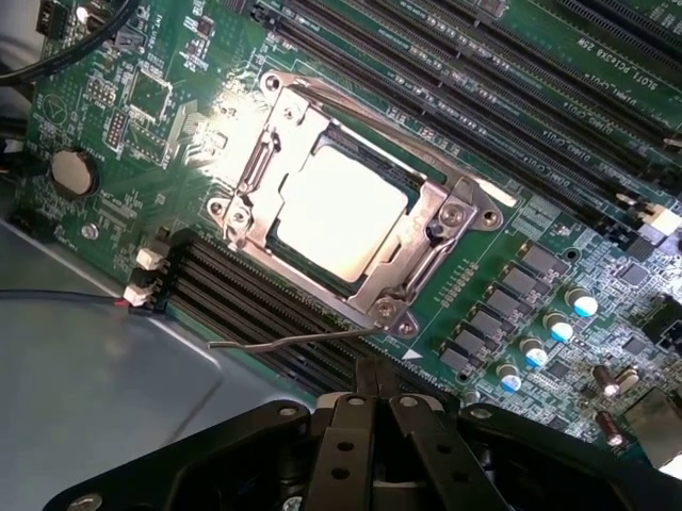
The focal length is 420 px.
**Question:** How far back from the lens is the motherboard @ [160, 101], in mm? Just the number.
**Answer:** 169

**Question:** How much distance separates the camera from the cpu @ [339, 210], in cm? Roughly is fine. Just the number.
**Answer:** 16

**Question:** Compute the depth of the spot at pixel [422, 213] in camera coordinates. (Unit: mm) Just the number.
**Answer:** 150

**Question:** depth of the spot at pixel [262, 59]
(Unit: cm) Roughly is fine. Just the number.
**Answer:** 15

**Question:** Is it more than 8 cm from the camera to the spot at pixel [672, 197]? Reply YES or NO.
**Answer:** YES.

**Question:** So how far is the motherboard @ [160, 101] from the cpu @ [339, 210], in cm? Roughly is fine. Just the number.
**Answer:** 9

